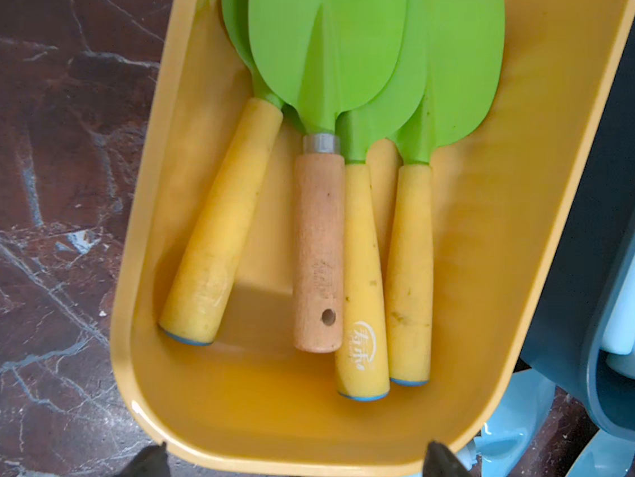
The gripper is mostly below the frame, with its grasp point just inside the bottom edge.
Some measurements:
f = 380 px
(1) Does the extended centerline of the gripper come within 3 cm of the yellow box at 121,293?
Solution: no
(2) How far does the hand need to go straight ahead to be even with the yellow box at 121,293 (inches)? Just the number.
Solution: 1.3
